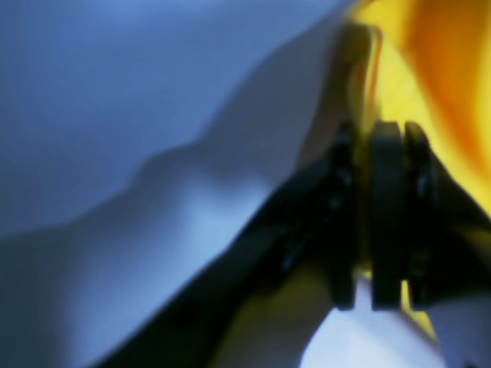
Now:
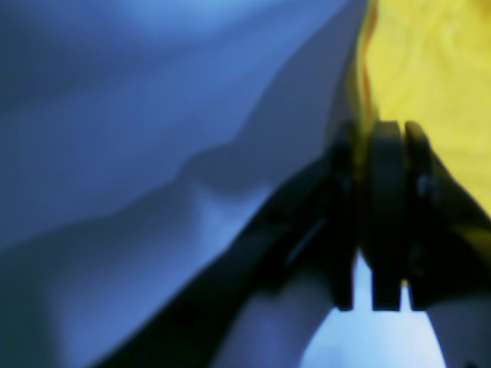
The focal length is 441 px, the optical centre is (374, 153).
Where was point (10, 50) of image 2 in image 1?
out of view
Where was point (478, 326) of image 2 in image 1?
on the gripper
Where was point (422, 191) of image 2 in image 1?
on the gripper
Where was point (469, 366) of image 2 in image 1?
on the gripper
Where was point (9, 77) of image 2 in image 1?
out of view
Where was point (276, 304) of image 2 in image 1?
on the gripper
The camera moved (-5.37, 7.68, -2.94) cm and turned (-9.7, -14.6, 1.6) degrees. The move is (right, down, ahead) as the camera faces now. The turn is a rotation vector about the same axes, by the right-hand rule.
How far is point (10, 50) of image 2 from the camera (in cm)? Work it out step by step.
Same point in image 1: out of view, so can't triangulate
Depth ≈ 11.9 cm
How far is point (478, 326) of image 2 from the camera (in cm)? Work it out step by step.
Same point in image 1: it moves with the camera, so can't triangulate
Depth ≈ 7.1 cm
